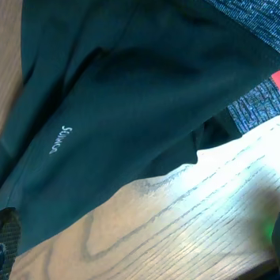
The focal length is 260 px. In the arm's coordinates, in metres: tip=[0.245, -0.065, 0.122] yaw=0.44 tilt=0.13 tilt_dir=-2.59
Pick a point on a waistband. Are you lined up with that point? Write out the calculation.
Waistband: pixel (267, 102)
Going straight down, the gripper lands at: (163, 128)
Offset right in the image ≈ 0.069 m
Offset up in the image ≈ 0.018 m
Image right, in the arm's axes = (cos(yaw), sin(yaw)) = (cos(0.44), sin(0.44)) = (0.905, 0.426)
Image up, in the arm's axes = (-sin(yaw), cos(yaw)) = (-0.426, 0.905)
Move = offset right * image right + offset up * image up = 0.069 * (0.905, 0.426) + 0.018 * (-0.426, 0.905) = (0.055, 0.046) m
Goal = tip + move = (0.245, -0.065) + (0.055, 0.046) = (0.300, -0.019) m
Length of the move = sqrt(0.055^2 + 0.046^2) = 0.072 m
Lined up (within 0.02 m)? 0.072 >= 0.02, so no
